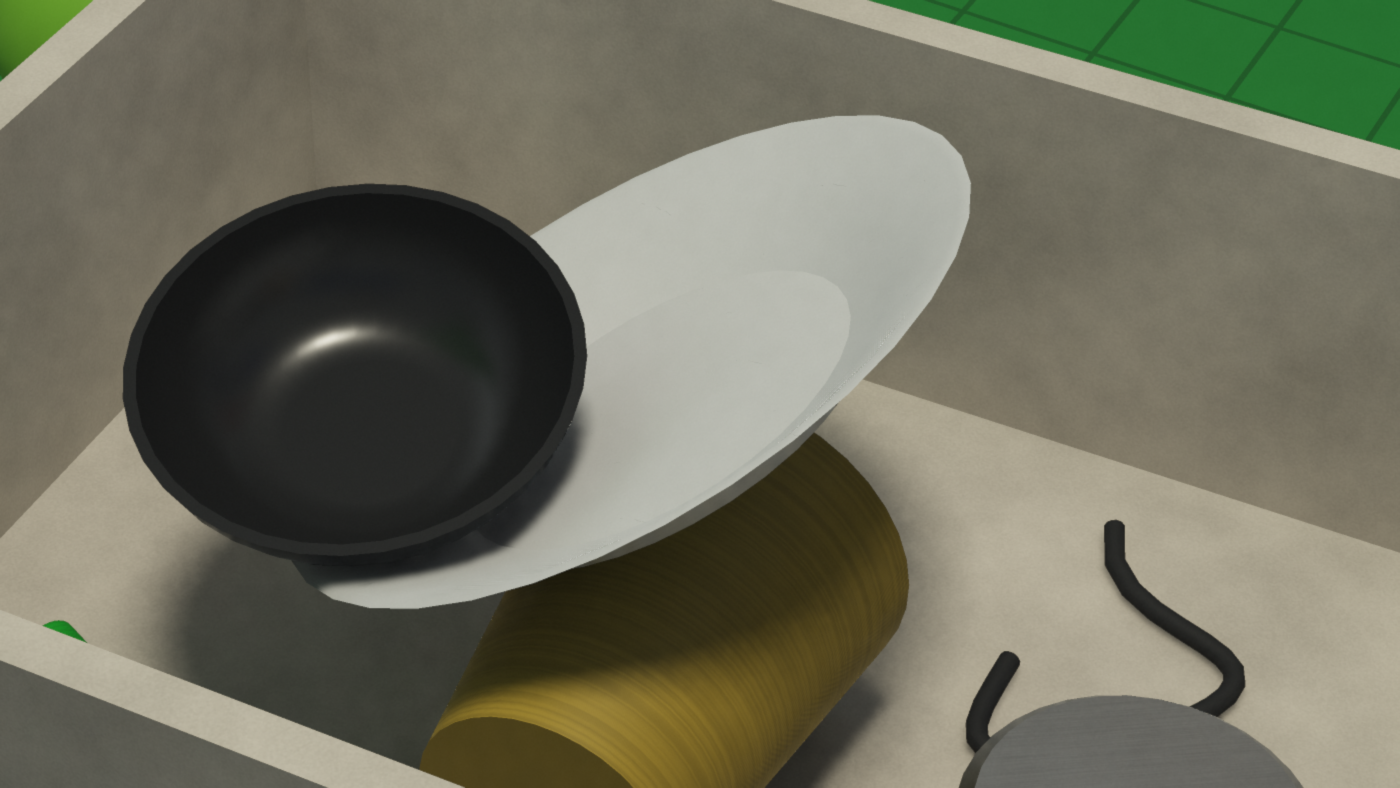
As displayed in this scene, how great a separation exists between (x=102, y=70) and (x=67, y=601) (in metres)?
0.137

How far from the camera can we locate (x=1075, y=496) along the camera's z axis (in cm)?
81.6

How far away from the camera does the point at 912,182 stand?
696 mm

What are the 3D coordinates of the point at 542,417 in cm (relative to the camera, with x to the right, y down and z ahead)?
(-3.7, 0.5, 69.6)

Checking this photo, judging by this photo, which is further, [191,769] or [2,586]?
[2,586]

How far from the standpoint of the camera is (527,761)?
65.1 cm

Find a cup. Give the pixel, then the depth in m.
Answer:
(685, 645), 0.661 m

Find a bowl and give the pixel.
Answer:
(355, 373)

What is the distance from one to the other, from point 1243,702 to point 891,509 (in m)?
0.110

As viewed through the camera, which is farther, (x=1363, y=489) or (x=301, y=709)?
(x=1363, y=489)

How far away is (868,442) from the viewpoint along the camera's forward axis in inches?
32.68

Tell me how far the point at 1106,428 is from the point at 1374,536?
7.7cm

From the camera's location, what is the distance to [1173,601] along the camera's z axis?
2.582 feet

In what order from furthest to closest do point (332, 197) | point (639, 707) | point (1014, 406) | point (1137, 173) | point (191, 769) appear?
point (1014, 406), point (1137, 173), point (332, 197), point (639, 707), point (191, 769)

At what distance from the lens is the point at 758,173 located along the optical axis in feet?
2.448

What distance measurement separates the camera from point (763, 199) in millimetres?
741

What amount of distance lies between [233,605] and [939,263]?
229 mm

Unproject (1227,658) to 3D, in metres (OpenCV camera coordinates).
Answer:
(0.134, 0.067, 0.764)

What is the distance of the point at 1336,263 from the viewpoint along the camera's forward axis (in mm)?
757
